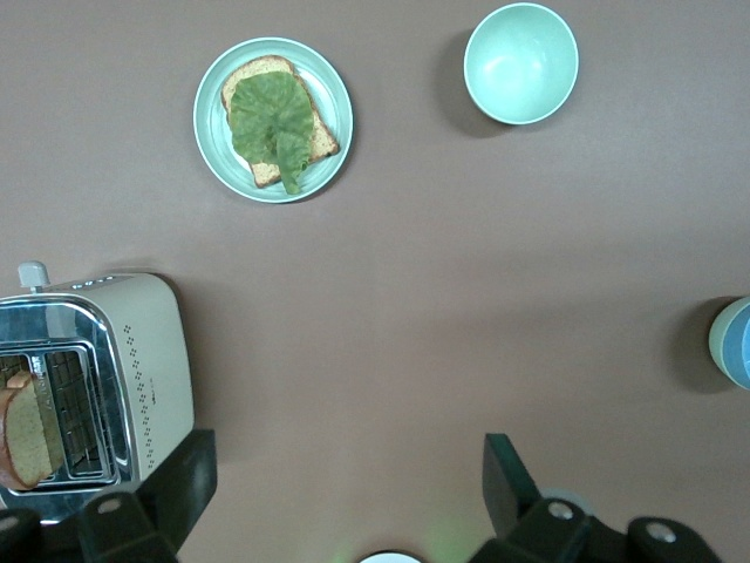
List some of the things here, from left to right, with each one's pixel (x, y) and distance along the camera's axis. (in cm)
- bread slice: [27, 456]; 45.2 cm
- silver toaster: [107, 355]; 45.7 cm
- green lettuce leaf: [271, 114]; 56.0 cm
- bread slice: [324, 143]; 57.1 cm
- mint green plate: [326, 86]; 57.4 cm
- mint green bowl: [522, 61]; 57.3 cm

